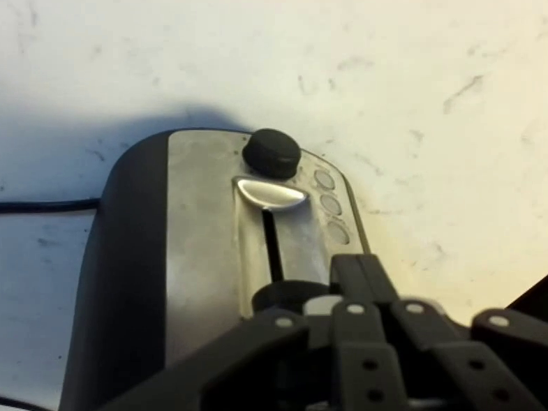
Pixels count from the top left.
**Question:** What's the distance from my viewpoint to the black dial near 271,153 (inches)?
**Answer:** 9.9 in

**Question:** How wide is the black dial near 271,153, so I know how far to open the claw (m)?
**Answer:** 0.027 m

